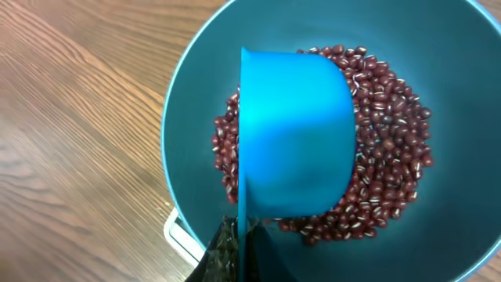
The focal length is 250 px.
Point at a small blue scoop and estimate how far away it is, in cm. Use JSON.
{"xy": [293, 134], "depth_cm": 9.5}
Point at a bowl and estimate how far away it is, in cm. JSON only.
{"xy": [176, 149], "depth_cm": 14.9}
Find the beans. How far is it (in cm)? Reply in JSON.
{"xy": [383, 172], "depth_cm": 15.5}
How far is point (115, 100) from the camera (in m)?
0.28
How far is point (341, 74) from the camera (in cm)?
11.1
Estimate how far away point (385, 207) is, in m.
0.15
